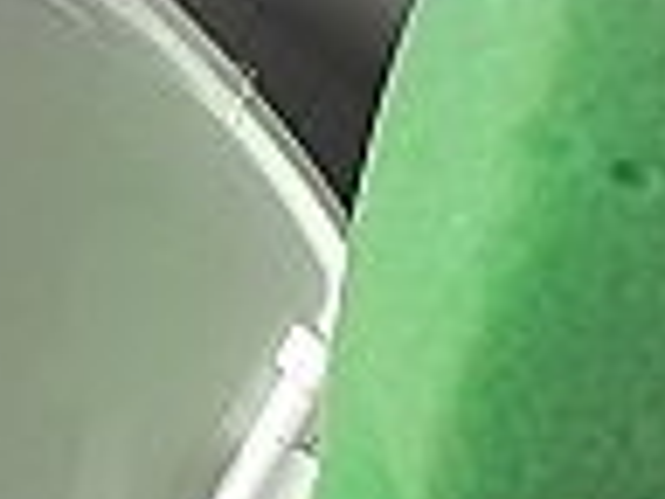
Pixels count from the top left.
How far does point (315,31) lie from the point of view of this shot? Answer: 41 cm
camera distance: point (45,114) less than point (308,93)? Write 1 for yes and 0 for no. Answer: 1
Calculate the distance from point (3,384) to point (280,433). Answer: 10 cm
Is point (190,58) in front of point (280,433), as seen from the camera? Write 1 for yes and 0 for no. Answer: 1
what depth is point (245,308) at Answer: 24 cm
